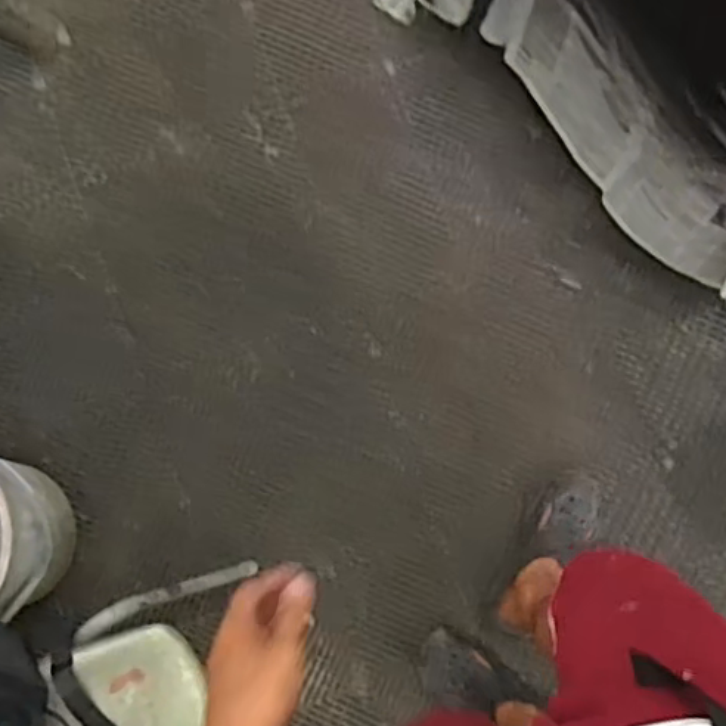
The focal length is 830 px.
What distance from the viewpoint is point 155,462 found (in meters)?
1.44

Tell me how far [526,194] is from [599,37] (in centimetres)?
40.6

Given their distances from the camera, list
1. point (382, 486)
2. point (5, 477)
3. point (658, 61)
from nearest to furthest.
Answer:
point (658, 61) < point (5, 477) < point (382, 486)

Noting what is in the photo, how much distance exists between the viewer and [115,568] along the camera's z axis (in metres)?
1.40

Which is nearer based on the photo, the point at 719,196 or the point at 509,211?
the point at 719,196

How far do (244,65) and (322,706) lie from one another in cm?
112.8

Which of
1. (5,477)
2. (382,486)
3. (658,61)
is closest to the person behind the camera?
(658,61)

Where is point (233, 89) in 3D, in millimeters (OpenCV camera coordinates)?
(-228, -477, 1544)

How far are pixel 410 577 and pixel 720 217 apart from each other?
2.403 ft

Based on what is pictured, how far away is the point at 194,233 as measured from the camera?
4.931ft

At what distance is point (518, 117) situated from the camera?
152.0cm

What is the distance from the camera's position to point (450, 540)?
138.9 cm

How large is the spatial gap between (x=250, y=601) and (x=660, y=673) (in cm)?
32.9

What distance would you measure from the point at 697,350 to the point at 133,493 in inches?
39.64

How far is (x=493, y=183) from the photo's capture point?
150.3cm

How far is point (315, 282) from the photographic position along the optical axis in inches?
58.08

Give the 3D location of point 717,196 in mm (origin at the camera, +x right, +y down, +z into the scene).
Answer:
(440, -201, 1054)

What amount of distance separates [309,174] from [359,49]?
0.24 m

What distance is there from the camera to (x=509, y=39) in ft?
4.29

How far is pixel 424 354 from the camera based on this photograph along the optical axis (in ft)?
4.77

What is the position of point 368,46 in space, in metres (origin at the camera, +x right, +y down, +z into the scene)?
(0.010, -0.549, 1.541)

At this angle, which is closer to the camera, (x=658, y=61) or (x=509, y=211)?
(x=658, y=61)

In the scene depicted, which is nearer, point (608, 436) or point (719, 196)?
point (719, 196)
